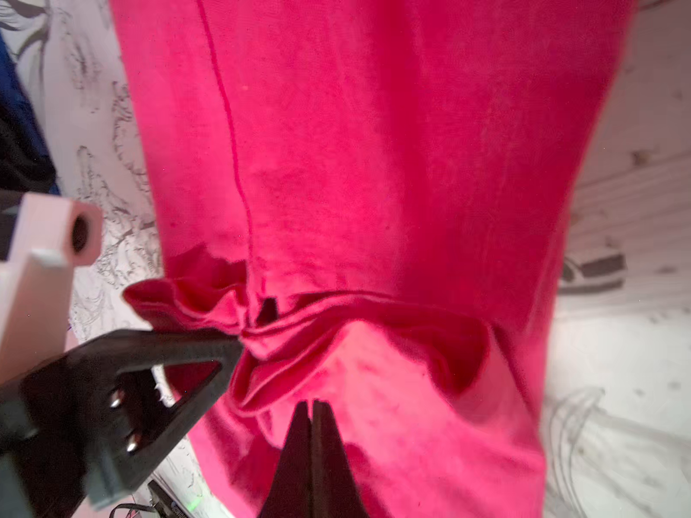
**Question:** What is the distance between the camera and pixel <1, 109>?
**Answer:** About 23.9 cm.

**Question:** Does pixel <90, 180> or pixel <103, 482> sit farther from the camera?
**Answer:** Farther: pixel <90, 180>

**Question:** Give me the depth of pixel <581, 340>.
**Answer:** Around 9.5 cm.

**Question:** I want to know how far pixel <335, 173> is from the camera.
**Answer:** About 10.2 cm.

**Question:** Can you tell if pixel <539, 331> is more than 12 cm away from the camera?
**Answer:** no

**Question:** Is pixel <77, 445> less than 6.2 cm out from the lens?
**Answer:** no

